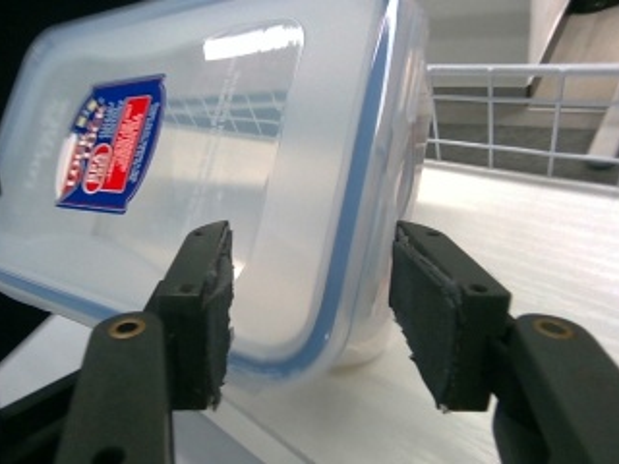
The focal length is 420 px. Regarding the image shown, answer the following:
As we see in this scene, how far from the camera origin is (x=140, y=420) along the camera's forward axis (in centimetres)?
4.5

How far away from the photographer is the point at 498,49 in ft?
4.918

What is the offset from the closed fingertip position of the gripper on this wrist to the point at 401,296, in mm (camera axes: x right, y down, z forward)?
(22, 9, -12)

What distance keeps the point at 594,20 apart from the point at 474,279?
7.324 feet

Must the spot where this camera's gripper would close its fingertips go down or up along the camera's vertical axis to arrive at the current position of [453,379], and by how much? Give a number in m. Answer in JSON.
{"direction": "down", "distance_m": 0.020}

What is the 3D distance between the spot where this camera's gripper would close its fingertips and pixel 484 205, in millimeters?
114

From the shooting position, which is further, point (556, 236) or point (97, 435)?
point (556, 236)

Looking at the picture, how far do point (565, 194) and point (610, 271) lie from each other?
0.041 meters

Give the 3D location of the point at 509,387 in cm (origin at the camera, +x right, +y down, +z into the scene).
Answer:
(3.3, 2.6, 7.2)

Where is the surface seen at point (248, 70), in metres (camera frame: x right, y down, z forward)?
(-0.025, -0.066, 0.170)

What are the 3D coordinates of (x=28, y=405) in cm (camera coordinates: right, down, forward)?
(-3.8, 2.4, 5.4)

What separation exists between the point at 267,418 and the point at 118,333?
297mm

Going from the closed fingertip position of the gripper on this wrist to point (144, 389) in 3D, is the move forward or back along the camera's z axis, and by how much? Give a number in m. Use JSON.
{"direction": "back", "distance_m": 0.063}

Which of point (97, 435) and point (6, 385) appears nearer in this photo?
point (97, 435)

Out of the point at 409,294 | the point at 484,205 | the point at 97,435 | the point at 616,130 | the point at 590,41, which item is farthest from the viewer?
the point at 590,41

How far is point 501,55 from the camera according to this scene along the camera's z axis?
59.40 inches

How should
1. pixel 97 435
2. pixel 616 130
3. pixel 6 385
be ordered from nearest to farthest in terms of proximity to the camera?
pixel 97 435
pixel 6 385
pixel 616 130

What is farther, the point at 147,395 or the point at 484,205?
the point at 484,205

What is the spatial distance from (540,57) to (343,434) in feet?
5.704

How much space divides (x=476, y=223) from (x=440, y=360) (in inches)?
4.72

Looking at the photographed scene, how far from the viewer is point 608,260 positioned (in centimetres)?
16.2

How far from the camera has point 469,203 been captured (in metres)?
0.197

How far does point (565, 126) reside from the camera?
56.45 inches

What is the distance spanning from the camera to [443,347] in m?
0.080

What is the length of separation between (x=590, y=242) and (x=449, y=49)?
63.42 inches

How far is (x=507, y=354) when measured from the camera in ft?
0.236

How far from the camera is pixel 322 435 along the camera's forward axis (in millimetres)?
307
